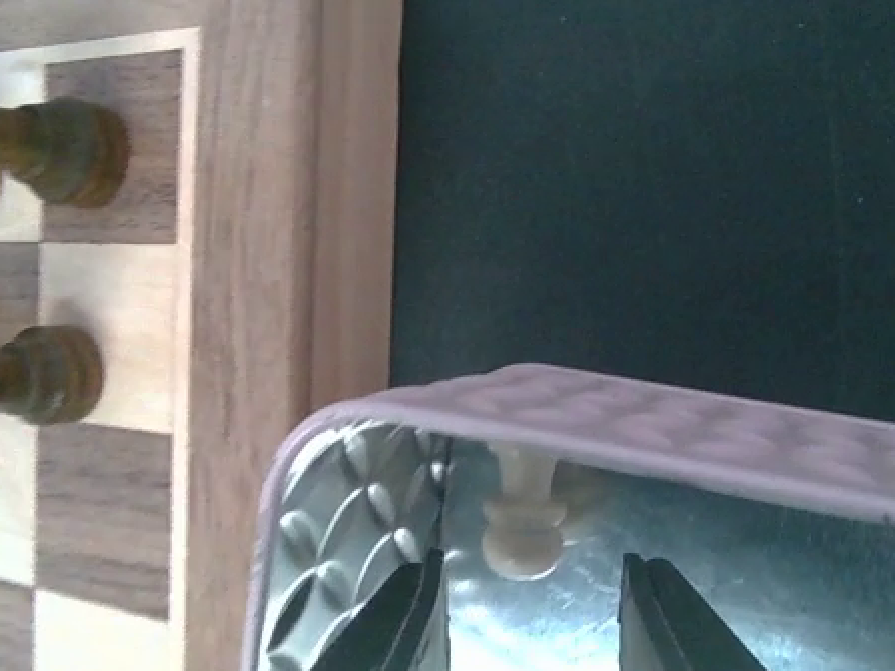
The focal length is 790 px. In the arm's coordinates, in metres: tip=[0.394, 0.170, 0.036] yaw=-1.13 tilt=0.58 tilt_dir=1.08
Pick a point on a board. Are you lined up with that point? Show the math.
Board: pixel (67, 563)
Spot straight below the gripper: (589, 552)
Gap right in the picture ≈ -0.084 m
Gap up in the picture ≈ -0.006 m
Picture right, in the arm's axes = (cos(yaw), sin(yaw)) = (cos(-1.13), sin(-1.13)) = (0.427, -0.904)
Picture up, in the arm's axes = (-sin(yaw), cos(yaw)) = (0.904, 0.427)
Move = gap right · picture right + gap up · picture up = -0.084 · (0.427, -0.904) + (-0.006) · (0.904, 0.427) = (-0.041, 0.073) m
Goal = tip + move = (0.394, 0.170) + (-0.041, 0.073) = (0.353, 0.243) m
Distance to move = √((-0.041)² + 0.073²) = 0.084 m
Lined up (within 0.02 m)? 0.084 ≥ 0.02, so no
